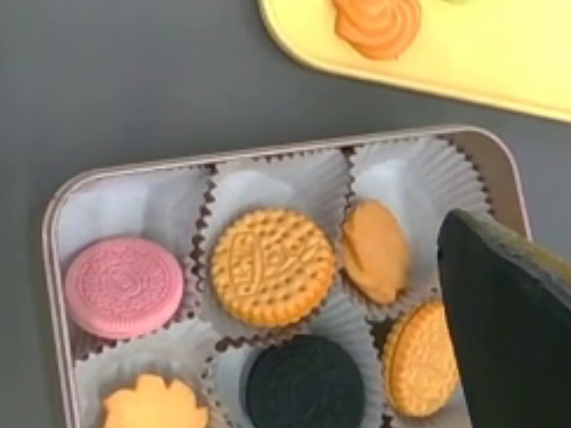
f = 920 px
(1) To put the pink cookie @ <125, 281> at the image centre by turning the camera, should the camera turn right or left?
[A] right
[B] left
Solution: B
(2) Picture this frame reflected across its vertical center line. On which side of the pink cookie @ <125, 281>, right or left, does the round orange cookie @ <272, 263> land?
[A] left
[B] right
Solution: A
